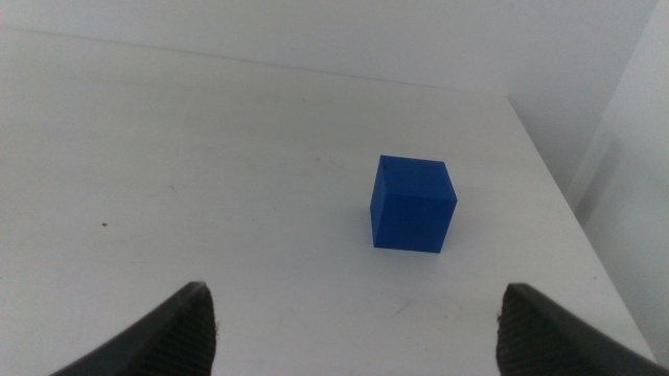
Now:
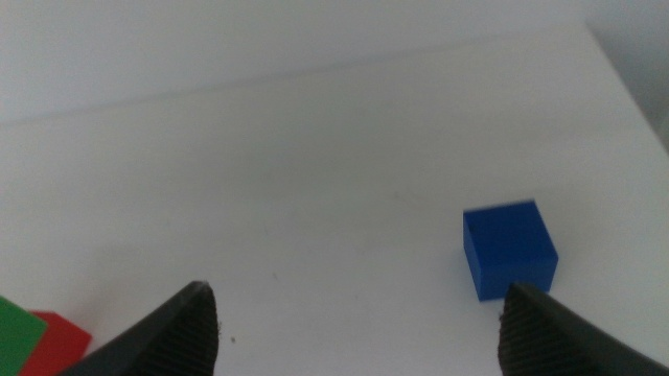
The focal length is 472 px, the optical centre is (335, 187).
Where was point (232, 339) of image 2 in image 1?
[104, 224]
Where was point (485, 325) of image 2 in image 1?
[374, 265]
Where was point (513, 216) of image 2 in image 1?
[424, 167]
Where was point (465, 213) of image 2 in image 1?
[382, 156]
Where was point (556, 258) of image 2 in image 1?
[455, 200]
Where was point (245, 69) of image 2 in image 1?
[203, 39]
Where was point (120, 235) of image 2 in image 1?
[16, 115]
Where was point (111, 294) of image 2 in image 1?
out of view
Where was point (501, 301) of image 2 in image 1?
[394, 251]
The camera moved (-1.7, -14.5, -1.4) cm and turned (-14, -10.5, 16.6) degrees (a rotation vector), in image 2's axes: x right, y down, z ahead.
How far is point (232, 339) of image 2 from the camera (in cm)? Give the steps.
Same point in image 1: (104, 224)
Lens distortion: small
With the camera's turn undone = (104, 224) rotated by (14, 10.5, -16.6) degrees = (206, 159)
Parallax in y = 159 - 339 = -180 px
Pixels from centre = 159 - 187 = -28 px
Depth = (focal length · move down - pixels from centre · move ahead) / parallax = (472 · (-14.5) - (-28) · (-1.4)) / (-180) = (-6844 - 39.2) / (-180) = -6883.2 / (-180) = 38.2 cm
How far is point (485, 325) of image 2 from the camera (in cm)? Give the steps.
Same point in image 1: (374, 265)
Lens distortion: small
With the camera's turn undone = (374, 265) rotated by (14, 10.5, -16.6) degrees = (467, 123)
Parallax in y = 123 - 325 = -202 px
Pixels from centre = 123 - 187 = -64 px
Depth = (focal length · move down - pixels from centre · move ahead) / parallax = (472 · (-14.5) - (-64) · (-1.4)) / (-202) = (-6844 - 89.6) / (-202) = -6933.6 / (-202) = 34.3 cm
